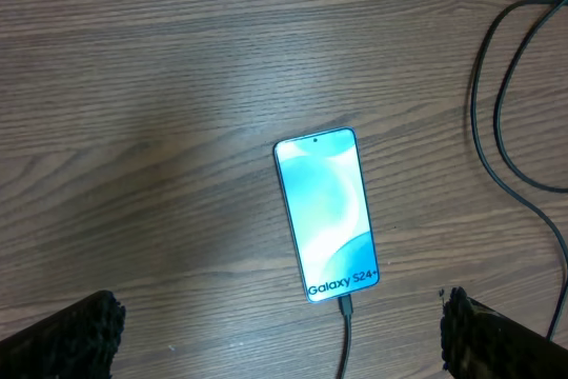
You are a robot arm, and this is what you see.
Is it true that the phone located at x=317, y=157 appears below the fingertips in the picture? no
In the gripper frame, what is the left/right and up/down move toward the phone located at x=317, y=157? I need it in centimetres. 2.8 centimetres right / 3.6 centimetres down
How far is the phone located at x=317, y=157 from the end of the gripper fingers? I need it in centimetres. 22.1 centimetres
